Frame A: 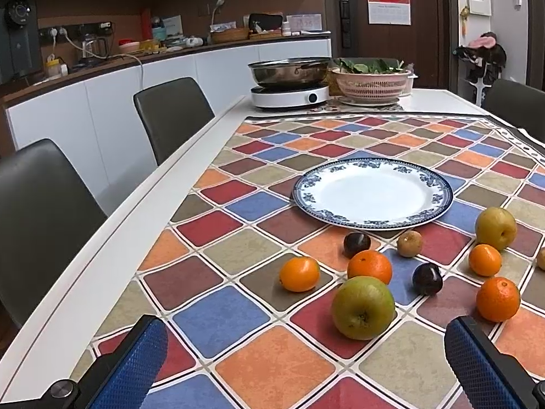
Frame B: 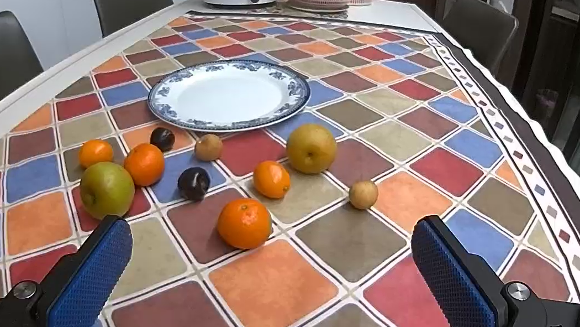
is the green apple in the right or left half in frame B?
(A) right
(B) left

(B) left

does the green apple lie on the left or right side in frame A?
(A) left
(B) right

(B) right

